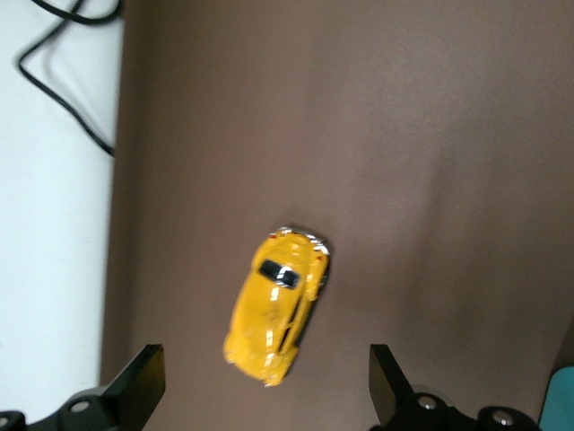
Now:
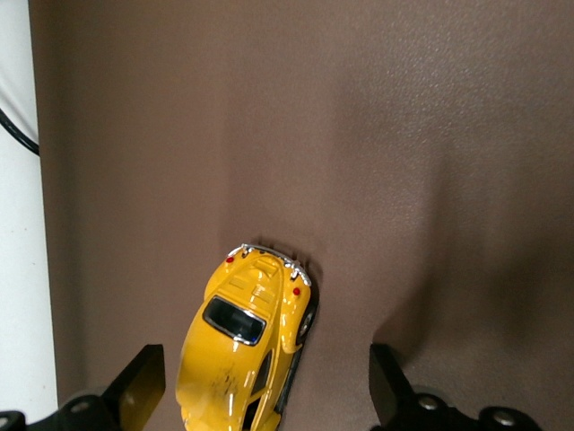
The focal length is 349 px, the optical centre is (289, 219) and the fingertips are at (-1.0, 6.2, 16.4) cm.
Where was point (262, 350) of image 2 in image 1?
[297, 294]
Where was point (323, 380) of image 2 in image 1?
[330, 323]
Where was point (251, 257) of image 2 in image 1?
[287, 235]
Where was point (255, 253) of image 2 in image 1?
[290, 233]
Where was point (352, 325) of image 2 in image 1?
[354, 284]
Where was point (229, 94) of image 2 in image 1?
[276, 119]
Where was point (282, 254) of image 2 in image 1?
[308, 234]
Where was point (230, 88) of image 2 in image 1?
[277, 113]
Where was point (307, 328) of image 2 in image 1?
[323, 285]
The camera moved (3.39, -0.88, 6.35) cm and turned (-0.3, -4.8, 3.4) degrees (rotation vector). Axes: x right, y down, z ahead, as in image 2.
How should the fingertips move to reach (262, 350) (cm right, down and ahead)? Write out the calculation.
In image 1: (297, 294)
Lens distortion: small
Corrected for the turn = (297, 294) rotated by (0.3, 4.8, -3.4) degrees = (331, 291)
Disparity in x = 331 - 262 = 69 px
Pixels from centre = 331 - 289 = 42 px
Depth = (focal length * move right - pixels from centre * move ahead) / disparity = (349 * 3.39 - 42 * 6.35) / 69 = (1183.11 - 266.7) / 69 = 916.41 / 69 = 13.3 cm
Right of the camera = (x - centre x) * depth / focal length = (262 - 289) * 13.3 / 349 = -1.0 cm
Down from the camera = (y - centre y) * depth / focal length = (350 - 219) * 13.3 / 349 = 5.0 cm
From the fingertips = (right, down, depth) - fingertips = (-1.0, 5.0, 13.3) - (-1.0, 6.2, 16.4) = (0.0, -1.2, -3.1) cm
Between the fingers? maybe
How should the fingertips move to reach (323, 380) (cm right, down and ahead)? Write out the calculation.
In image 1: (330, 323)
Lens distortion: small
Corrected for the turn = (330, 323) rotated by (0.3, 4.8, -3.4) degrees = (366, 319)
Disparity in y = 319 - 380 = -61 px
Pixels from centre = 319 - 219 = 100 px
Depth = (focal length * move down - pixels from centre * move ahead) / disparity = (349 * (-0.88) - 100 * 6.35) / (-61) = (-307.12 - 635) / (-61) = -942.12 / (-61) = 15.4 cm
Right of the camera = (x - centre x) * depth / focal length = (323 - 289) * 15.4 / 349 = 1.5 cm
Down from the camera = (y - centre y) * depth / focal length = (380 - 219) * 15.4 / 349 = 7.1 cm
From the fingertips = (right, down, depth) - fingertips = (1.5, 7.1, 15.4) - (-1.0, 6.2, 16.4) = (2.5, 0.9, -1.0) cm
Between the fingers? maybe
